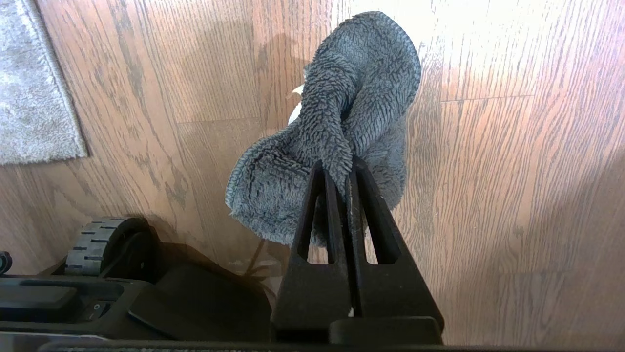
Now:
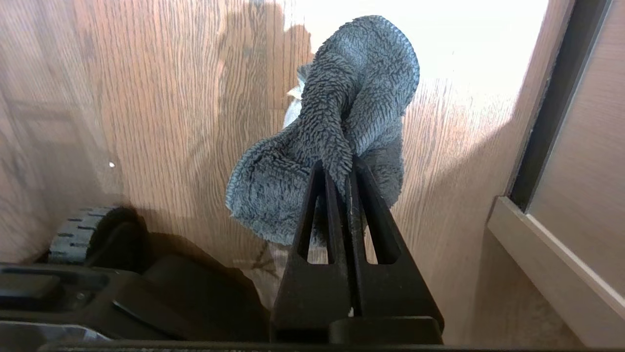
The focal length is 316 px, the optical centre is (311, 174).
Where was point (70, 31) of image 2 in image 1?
[244, 46]
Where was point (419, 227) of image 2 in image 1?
[585, 209]
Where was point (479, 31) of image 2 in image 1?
out of view
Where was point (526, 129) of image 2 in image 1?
out of view
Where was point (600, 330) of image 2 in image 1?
out of view
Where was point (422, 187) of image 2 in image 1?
[591, 166]
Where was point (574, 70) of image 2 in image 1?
out of view
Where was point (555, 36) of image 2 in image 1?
out of view
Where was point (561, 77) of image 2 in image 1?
out of view
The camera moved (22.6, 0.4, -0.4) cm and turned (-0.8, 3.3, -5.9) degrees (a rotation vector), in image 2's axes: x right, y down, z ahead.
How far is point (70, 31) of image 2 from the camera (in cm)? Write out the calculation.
Same point in image 1: (244, 46)
Lens distortion: small
Corrected for the turn = (244, 46) rotated by (0.8, -3.3, 5.9) degrees = (238, 32)
Parallax in x = 238 - 70 = 168 px
Pixels from centre = 238 - 311 = -73 px
Depth = (focal length · move right - pixels from centre · move ahead) / parallax = (316 · 22.6 - (-73) · (-0.4)) / 168 = (7141.6 - 29.2) / 168 = 7112.4 / 168 = 42.3 cm
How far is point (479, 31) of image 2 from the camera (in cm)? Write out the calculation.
Same point in image 1: out of view, so can't triangulate
Estimated depth ≈ 41.0 cm
